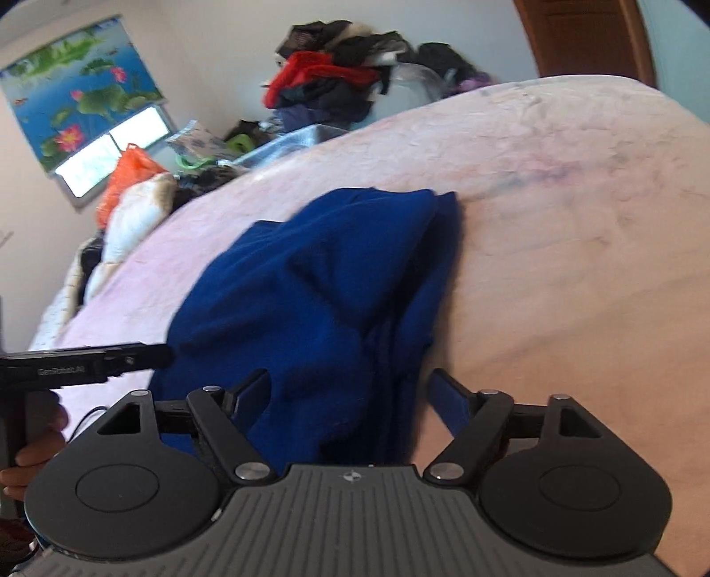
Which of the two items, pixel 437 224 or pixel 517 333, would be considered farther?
pixel 437 224

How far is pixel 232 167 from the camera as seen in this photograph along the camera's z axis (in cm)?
98.6

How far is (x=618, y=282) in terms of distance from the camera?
13.3 cm

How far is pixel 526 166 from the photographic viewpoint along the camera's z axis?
25.2cm

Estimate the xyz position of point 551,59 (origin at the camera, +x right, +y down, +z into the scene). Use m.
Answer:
(1.273, -1.497, 1.395)

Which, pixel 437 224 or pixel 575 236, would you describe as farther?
pixel 437 224

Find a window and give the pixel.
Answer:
(111, 150)

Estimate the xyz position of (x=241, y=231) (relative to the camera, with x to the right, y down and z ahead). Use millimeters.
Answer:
(-164, -95, 468)

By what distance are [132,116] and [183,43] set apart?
0.989 metres

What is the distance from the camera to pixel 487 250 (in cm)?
20.0

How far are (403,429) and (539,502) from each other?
0.094m

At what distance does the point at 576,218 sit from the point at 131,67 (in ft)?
10.795

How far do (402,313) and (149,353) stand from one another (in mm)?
175

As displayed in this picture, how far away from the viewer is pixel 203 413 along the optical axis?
7.6 cm

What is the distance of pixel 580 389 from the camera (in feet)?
0.368

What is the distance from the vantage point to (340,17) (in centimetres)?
173.1

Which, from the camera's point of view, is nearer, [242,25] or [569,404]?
[569,404]

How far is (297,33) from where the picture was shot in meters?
1.542
